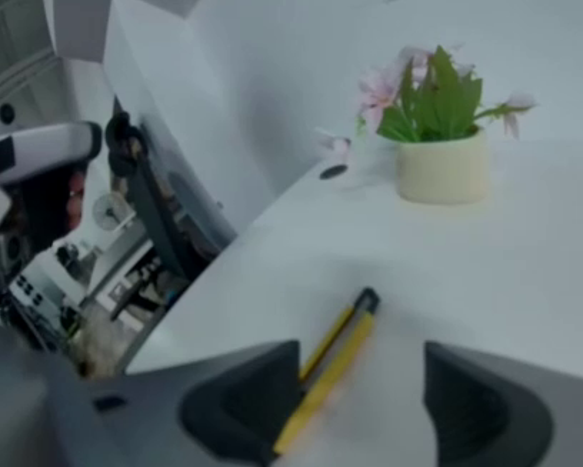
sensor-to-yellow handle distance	13.2cm
